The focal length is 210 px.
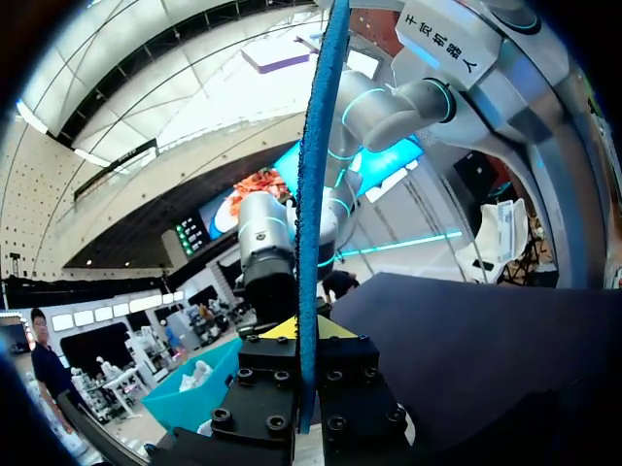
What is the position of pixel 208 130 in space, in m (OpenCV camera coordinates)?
(-2.886, -3.085, 4.813)

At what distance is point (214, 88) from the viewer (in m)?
3.761

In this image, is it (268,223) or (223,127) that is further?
(223,127)

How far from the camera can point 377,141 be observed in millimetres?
345

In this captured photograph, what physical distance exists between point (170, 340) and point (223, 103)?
679.1 centimetres

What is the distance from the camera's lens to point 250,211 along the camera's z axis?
0.382m

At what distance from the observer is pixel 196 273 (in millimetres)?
6252

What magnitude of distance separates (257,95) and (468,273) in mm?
5898

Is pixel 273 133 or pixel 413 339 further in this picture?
pixel 273 133

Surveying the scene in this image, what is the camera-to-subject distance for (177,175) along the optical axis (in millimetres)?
4781

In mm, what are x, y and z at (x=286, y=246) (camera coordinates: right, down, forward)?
(-37, 13, 332)

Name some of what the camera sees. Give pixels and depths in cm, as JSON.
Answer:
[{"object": "insole", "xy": [313, 184], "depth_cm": 6.3}]

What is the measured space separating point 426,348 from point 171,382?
2.525 ft

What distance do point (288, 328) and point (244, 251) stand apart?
0.248 meters

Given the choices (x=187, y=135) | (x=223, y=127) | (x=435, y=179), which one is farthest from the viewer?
(x=223, y=127)

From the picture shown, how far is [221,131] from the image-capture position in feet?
16.916

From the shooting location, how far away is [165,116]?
362.0 cm

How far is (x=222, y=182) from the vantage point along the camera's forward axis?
596.4cm
